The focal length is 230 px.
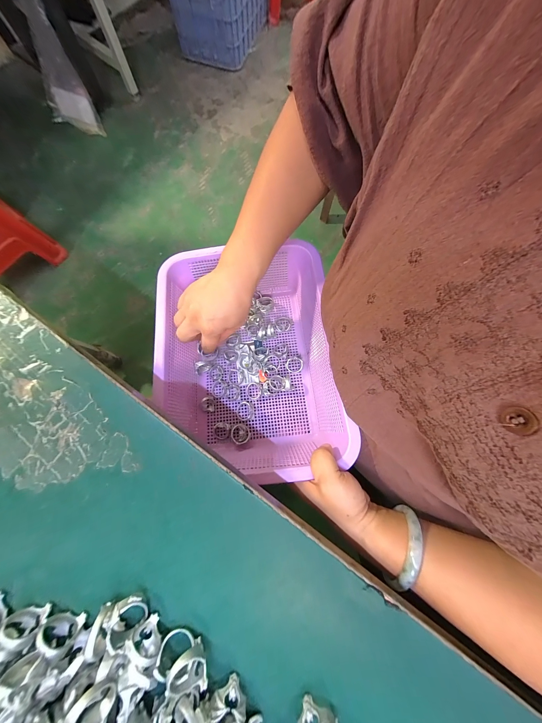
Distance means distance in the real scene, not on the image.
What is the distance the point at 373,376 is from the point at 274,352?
196mm

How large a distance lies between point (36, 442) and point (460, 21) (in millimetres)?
351

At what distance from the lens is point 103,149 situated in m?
1.079

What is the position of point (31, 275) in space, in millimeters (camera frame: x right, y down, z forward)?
(-952, -340, 934)

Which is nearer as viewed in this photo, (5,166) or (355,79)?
(355,79)

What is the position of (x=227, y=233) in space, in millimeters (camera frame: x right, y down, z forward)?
(-195, -567, 1042)

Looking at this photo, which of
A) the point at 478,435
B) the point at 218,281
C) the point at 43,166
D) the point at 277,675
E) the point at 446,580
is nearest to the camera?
the point at 478,435

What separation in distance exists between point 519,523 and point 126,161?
5.194 ft

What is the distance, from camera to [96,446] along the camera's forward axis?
0.623 ft

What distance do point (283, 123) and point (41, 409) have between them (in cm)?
34.7

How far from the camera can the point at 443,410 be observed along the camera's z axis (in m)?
0.131

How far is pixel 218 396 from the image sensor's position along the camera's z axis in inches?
13.35

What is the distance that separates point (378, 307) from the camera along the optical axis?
0.481 ft

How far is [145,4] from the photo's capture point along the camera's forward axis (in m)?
1.162

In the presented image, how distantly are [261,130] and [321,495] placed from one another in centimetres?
154.4

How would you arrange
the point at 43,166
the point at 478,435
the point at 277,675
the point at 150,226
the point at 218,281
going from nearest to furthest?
the point at 478,435, the point at 277,675, the point at 218,281, the point at 150,226, the point at 43,166

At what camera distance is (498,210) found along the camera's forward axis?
9.9 cm

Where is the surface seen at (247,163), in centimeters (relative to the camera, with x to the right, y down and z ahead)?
(-10.9, -93.0, 110.3)

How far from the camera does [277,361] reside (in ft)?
1.161

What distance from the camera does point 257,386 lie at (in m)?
0.343

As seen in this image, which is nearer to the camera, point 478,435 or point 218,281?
point 478,435

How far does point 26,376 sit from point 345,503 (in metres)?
0.299

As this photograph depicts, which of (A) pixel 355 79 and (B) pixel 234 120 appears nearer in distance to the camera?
(A) pixel 355 79
